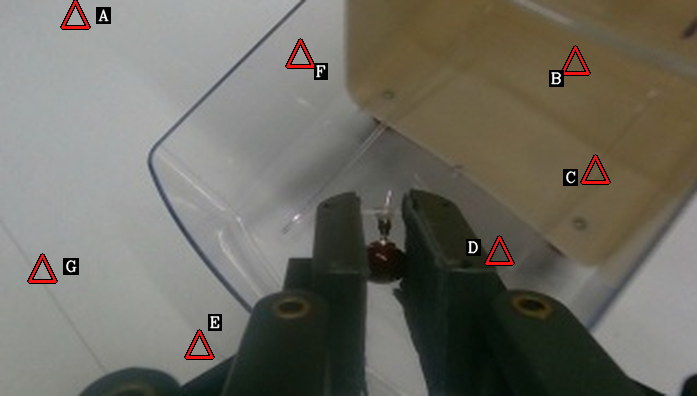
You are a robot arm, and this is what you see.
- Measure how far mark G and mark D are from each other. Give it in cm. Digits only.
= 18.5
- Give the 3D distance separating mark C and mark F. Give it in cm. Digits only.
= 15.0
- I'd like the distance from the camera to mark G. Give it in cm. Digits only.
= 19.0
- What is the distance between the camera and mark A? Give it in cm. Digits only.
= 27.5
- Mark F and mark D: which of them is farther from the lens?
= mark F
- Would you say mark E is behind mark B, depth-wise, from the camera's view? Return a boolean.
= False
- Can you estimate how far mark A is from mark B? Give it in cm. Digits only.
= 27.2
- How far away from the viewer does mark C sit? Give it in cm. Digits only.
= 18.9
